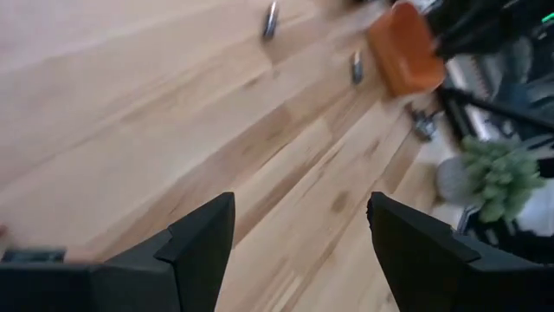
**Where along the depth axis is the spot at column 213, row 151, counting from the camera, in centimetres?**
About 28.5 cm

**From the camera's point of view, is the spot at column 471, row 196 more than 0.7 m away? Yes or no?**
No

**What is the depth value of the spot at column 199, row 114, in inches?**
About 11.1 in

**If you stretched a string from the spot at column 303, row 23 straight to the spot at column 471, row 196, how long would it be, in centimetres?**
About 39.8 cm

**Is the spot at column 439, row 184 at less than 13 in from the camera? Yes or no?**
No

